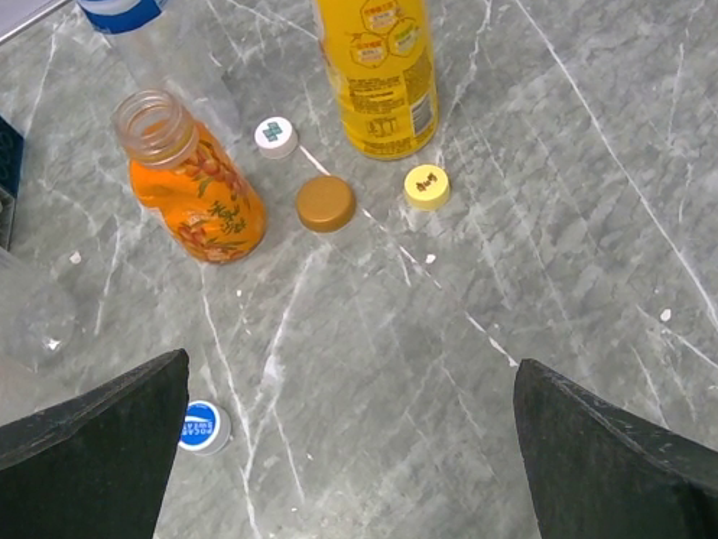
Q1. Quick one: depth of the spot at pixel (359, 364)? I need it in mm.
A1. About 340 mm.

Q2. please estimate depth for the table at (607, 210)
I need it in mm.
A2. About 356 mm.

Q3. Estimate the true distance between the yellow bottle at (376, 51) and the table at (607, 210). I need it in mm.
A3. About 174 mm.

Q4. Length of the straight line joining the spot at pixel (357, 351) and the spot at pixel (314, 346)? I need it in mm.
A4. About 28 mm.

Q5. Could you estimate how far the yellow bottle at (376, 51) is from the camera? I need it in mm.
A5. About 324 mm.

